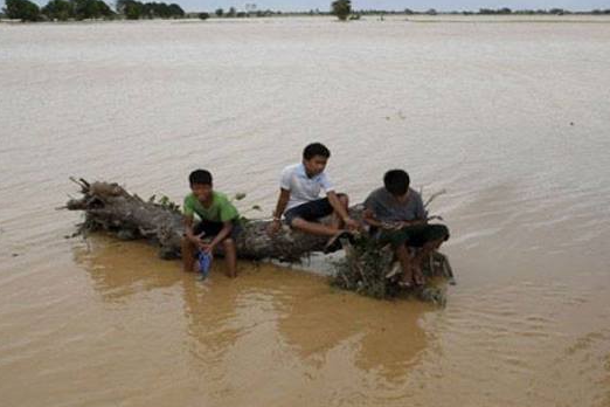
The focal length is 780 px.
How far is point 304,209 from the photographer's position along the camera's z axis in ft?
23.1

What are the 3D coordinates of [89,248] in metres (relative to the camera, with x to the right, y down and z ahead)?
(-2.16, 0.45, 7.82)

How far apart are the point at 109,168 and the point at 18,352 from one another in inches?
231

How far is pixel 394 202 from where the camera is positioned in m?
6.51

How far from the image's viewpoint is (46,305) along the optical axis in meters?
6.24

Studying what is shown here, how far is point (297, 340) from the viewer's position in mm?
5543

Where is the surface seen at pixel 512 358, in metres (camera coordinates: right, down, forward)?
(1.37, 1.02, 5.12)

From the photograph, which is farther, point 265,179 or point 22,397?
point 265,179

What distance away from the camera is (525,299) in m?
6.18

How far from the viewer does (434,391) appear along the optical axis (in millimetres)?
4724

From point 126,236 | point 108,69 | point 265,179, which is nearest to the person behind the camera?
point 126,236

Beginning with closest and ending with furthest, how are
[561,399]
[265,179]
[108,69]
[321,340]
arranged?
[561,399]
[321,340]
[265,179]
[108,69]

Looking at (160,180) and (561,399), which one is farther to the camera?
(160,180)

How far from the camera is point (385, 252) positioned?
20.9 feet

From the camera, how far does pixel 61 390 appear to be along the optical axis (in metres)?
4.78

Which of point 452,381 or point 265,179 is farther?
point 265,179

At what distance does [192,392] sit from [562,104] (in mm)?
13618

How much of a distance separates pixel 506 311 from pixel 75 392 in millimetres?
3194

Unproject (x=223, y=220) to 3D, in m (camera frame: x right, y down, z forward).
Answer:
(-0.73, 0.15, 6.98)

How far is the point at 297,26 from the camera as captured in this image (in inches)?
2897

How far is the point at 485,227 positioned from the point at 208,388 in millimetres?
4278

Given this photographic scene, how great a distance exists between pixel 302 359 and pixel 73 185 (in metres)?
5.75

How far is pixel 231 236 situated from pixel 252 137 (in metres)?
6.13
